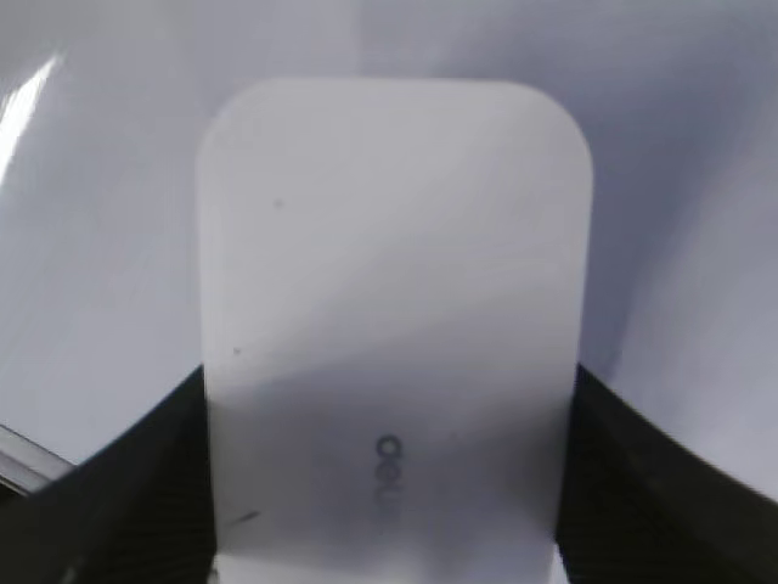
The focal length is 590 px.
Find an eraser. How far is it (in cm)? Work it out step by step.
Position in the image: (389, 305)
Opposite edges: (202, 331), (579, 331)
Span in the image = 579 − 202 = 377 px
True span ≈ 6.0 cm
Depth = focal length × true span ÷ span in the image = 590 × 6.0 ÷ 377 = 9.4 cm
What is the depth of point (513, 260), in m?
0.092
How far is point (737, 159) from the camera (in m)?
0.152
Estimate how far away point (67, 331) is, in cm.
19.6
